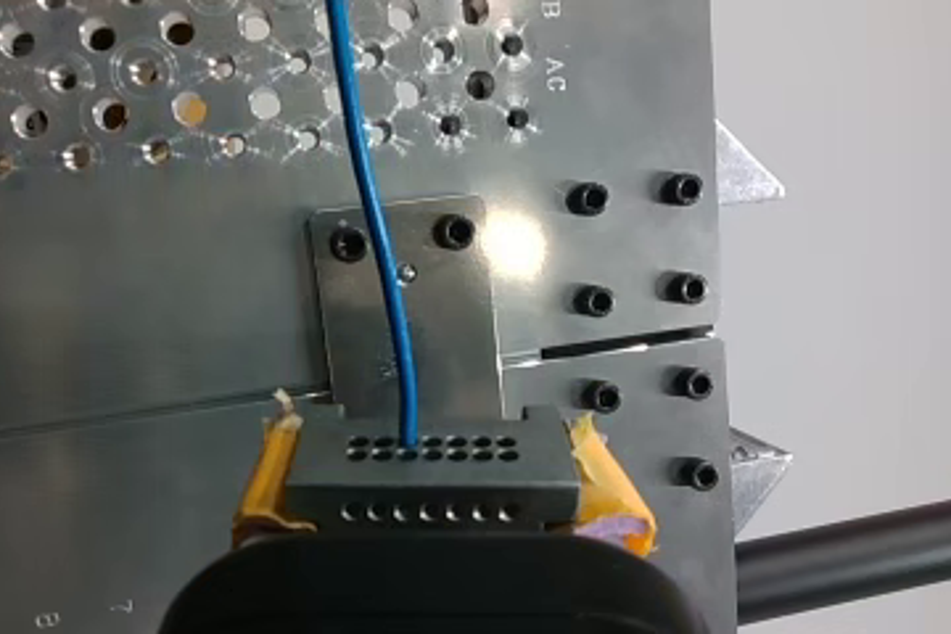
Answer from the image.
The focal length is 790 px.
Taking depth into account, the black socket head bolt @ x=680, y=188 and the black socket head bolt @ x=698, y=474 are 8.9 cm apart.
